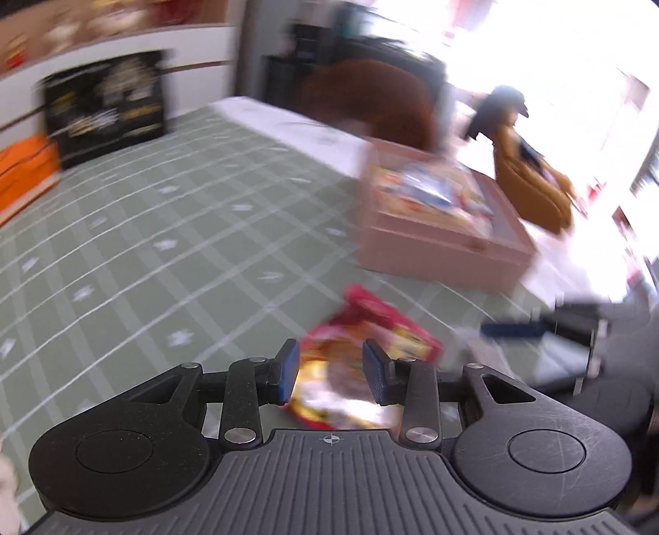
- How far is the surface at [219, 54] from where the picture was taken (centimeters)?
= 108.7
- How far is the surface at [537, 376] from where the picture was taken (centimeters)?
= 24.8
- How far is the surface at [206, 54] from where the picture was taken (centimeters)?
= 103.7
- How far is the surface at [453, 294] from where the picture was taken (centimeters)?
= 30.5
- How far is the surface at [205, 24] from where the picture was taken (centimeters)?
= 92.2
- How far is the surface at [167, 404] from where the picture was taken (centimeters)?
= 6.6
